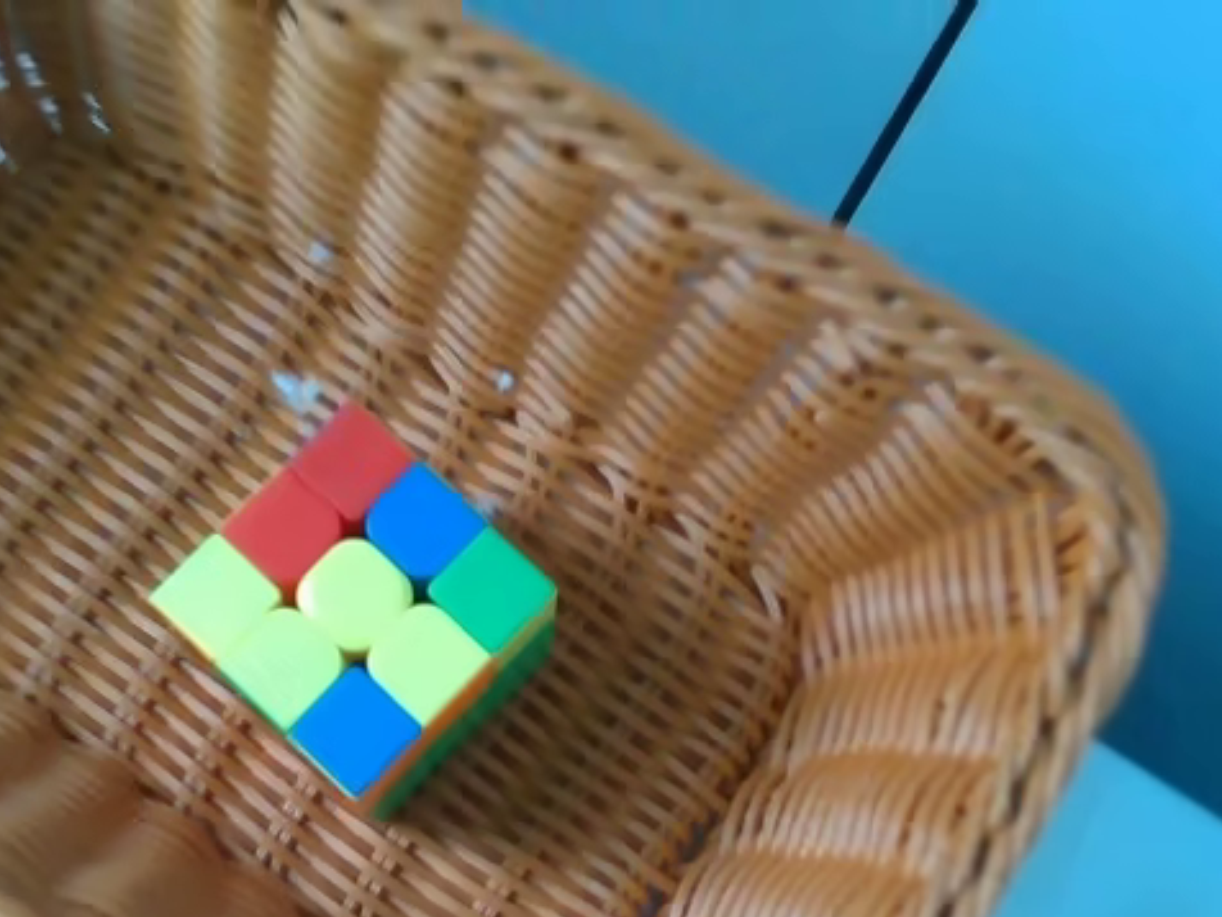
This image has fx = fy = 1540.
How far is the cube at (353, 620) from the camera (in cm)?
30.2
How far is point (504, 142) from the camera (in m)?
0.304
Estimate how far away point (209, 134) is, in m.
0.351
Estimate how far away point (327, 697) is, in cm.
29.6
